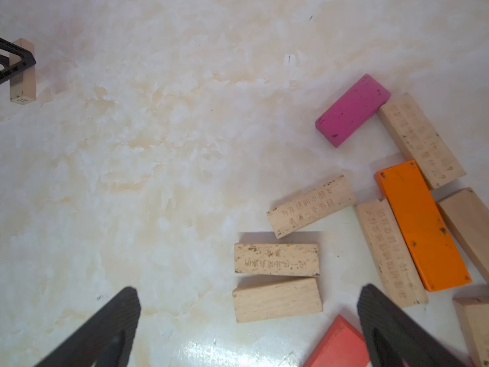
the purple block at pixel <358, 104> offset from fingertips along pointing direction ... 14.7 centimetres
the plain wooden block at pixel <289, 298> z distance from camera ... 19.5 centimetres
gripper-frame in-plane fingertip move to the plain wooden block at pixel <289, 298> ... 3.7 centimetres to the right; 9.1 centimetres down
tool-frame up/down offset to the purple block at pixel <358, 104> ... 4.2 centimetres up
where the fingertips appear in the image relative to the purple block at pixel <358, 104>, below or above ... below
